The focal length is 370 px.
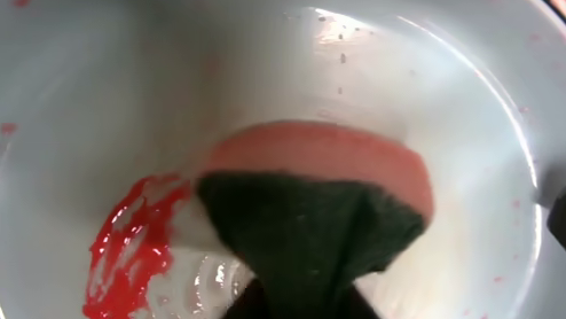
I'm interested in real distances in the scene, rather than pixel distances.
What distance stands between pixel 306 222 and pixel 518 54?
0.206ft

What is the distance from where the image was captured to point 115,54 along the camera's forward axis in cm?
8.6

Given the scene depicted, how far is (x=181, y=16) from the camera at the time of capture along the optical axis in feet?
0.277

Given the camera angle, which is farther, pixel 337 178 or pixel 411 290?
pixel 411 290

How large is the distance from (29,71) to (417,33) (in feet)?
0.287

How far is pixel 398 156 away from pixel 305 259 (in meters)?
0.038

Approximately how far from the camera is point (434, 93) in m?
0.095

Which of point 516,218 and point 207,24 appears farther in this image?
point 516,218

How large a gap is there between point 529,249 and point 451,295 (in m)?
0.028

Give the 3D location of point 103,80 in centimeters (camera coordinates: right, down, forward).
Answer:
(-4.2, -1.8, 8.9)

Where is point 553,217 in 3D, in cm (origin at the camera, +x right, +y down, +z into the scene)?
(7.6, 1.6, 9.9)

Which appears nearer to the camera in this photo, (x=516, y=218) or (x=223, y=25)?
(x=223, y=25)

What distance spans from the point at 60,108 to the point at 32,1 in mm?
25

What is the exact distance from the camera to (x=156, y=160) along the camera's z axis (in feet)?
0.318

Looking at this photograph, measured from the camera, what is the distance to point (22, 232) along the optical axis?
9.9 centimetres

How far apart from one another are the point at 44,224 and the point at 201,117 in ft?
0.164

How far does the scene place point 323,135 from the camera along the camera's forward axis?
96 millimetres

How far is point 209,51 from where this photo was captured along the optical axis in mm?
90

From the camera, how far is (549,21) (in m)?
0.074

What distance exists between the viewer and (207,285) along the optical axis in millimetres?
110

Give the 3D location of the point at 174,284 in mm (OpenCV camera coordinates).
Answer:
(-31, 36, 109)
